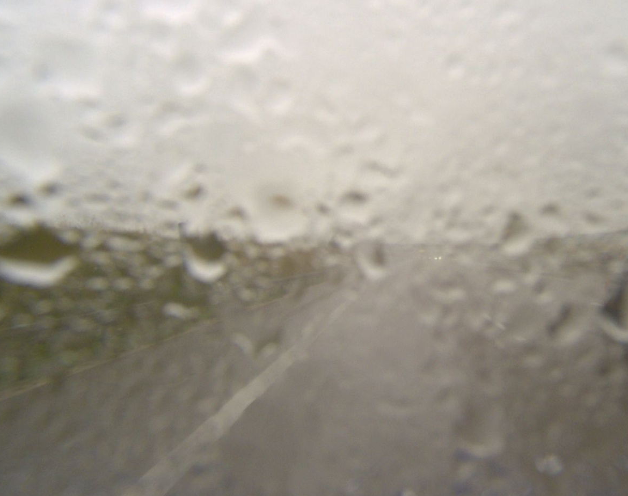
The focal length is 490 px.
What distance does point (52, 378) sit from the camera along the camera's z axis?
314 inches

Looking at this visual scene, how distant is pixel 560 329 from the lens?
9.32 metres

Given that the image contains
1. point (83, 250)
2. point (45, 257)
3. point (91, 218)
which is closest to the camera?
point (45, 257)

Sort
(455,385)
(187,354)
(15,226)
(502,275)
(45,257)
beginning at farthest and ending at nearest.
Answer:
(502,275), (15,226), (45,257), (187,354), (455,385)

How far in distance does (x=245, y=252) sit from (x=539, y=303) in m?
26.3

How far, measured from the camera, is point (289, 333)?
1111 cm

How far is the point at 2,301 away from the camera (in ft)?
41.5

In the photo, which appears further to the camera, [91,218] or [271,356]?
[91,218]

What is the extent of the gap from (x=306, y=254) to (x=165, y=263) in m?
30.4

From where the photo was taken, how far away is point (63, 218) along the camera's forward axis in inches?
823

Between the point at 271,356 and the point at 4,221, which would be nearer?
the point at 271,356

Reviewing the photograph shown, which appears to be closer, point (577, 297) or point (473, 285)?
point (577, 297)

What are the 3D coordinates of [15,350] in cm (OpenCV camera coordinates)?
(-392, 141, 738)

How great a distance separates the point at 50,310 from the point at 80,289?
6.86ft

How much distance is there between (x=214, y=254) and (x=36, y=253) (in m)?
13.9

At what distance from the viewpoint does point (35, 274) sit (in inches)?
591

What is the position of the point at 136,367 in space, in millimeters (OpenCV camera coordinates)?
(-2733, 1946, 8397)

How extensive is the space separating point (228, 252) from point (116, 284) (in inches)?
544

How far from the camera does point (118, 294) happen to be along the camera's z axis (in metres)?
16.3

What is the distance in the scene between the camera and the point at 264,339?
10.5 m

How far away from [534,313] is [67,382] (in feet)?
33.0

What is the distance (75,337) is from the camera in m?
8.55

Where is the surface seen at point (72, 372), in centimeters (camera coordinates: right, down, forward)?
(-374, 202, 857)
